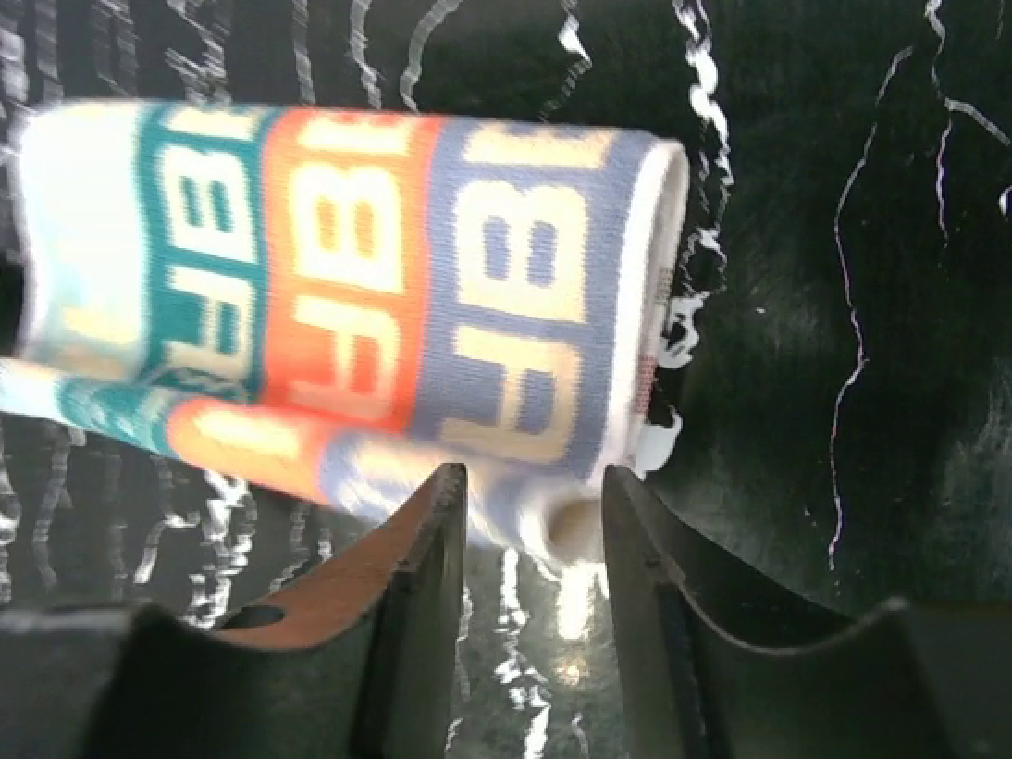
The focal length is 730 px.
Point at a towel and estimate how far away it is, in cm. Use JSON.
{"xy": [319, 306], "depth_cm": 23.2}
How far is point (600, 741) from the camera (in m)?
0.226
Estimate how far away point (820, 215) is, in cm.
18.6
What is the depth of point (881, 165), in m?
0.179
